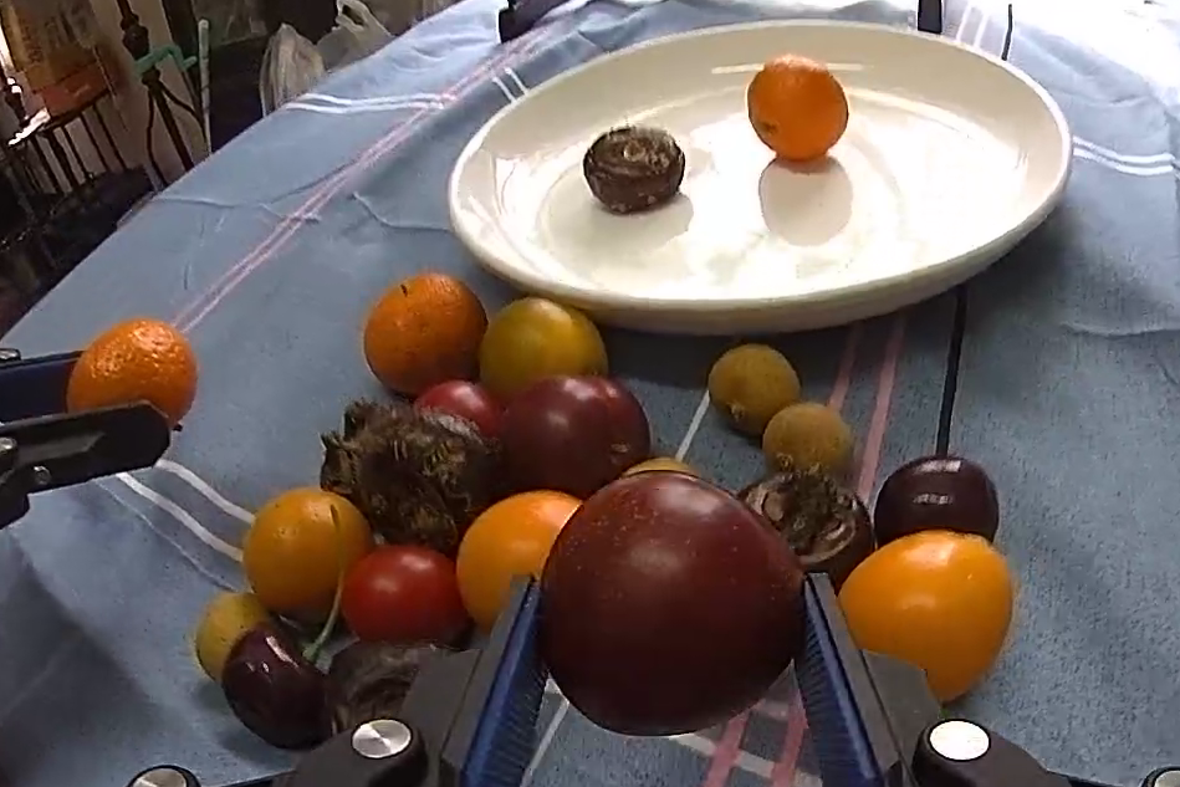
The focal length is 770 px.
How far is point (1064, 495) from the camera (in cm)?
18.3
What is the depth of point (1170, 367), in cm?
20.1
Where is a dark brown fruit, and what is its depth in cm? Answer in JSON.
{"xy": [672, 612], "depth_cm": 10.2}
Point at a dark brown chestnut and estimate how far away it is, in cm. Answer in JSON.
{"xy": [825, 522], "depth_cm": 17.0}
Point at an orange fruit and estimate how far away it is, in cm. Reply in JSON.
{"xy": [423, 332], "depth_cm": 24.0}
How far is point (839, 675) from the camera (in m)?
0.09
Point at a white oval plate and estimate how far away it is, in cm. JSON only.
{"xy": [949, 163], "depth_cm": 29.9}
